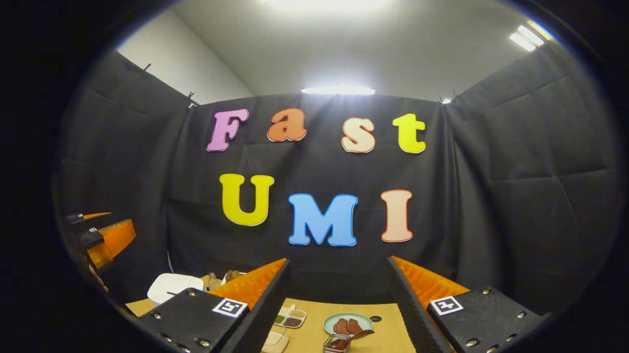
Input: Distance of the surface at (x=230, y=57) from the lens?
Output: Approx. 196.4 cm
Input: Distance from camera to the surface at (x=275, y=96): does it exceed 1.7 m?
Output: No
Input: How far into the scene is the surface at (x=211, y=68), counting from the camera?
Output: Approx. 194.3 cm
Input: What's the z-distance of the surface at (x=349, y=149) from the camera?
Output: Approx. 97.1 cm
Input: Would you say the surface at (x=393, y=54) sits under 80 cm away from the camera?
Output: No
